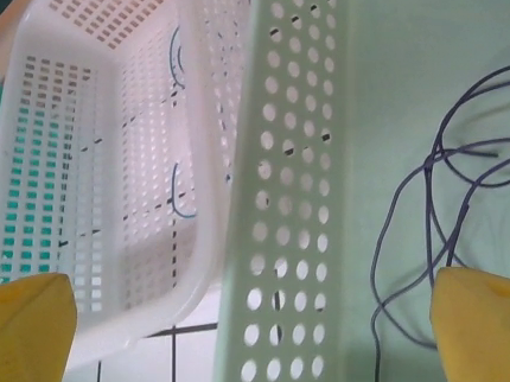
### How far in the gripper's pointing direction does the green basket at (278, 129) lie beyond the fingertips? Report lengths in centimeters. Leave out the unit.
14.3

### left shift needed to align gripper with the green basket at (278, 129)? Write 1 for yes and 0 for no.
0

